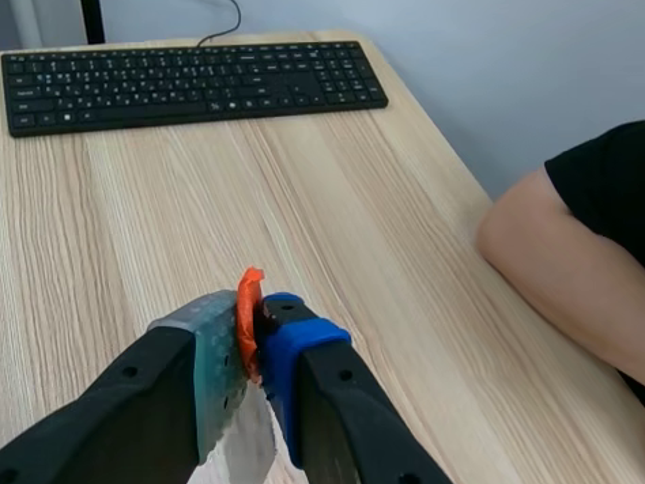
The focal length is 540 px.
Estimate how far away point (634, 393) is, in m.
0.47
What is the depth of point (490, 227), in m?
0.51
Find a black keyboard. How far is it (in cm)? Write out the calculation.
Position in the image: (120, 89)
Endpoints: (5, 95), (370, 67)
Apparent size = √((370 - 5)² + (95 - 67)²) = 366 px
Actual size ≈ 40.9 cm
Depth = focal length × actual size / apparent size = 540 × 40.9 / 366 = 60.3 cm
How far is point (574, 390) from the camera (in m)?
0.46
